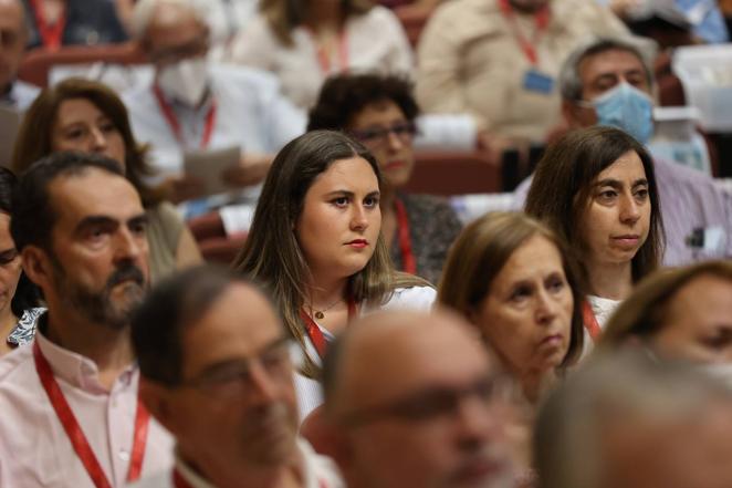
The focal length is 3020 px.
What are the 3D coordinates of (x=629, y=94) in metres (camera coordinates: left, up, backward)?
(-0.81, 0.46, -9.26)

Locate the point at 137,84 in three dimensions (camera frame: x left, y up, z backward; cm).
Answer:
(88, 61, -1162)

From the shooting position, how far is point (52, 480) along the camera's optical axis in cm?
514

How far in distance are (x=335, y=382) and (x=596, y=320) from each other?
2.83 meters

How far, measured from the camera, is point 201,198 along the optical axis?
1035cm

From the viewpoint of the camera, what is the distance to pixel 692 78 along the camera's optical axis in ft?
39.1

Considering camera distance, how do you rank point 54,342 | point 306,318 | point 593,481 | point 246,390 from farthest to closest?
point 306,318 → point 54,342 → point 246,390 → point 593,481

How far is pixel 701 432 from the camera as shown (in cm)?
319

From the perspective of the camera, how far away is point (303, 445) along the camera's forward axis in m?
4.53

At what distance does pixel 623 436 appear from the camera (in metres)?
3.24

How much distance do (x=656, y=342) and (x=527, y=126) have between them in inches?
288

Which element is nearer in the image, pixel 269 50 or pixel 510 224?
pixel 510 224

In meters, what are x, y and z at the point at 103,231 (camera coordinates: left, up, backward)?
(0.47, 0.02, -5.36)

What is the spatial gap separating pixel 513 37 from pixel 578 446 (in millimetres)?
8900

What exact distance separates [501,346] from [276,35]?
663 cm

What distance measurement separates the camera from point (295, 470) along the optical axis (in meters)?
4.29

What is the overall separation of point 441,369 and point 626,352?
31 centimetres

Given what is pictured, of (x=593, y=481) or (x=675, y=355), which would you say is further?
(x=675, y=355)

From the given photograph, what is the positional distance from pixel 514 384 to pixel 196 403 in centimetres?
146

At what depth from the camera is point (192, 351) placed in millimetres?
4145

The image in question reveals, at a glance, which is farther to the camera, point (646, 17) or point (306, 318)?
point (646, 17)

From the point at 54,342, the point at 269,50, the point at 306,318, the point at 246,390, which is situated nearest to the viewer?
the point at 246,390

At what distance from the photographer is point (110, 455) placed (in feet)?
17.0
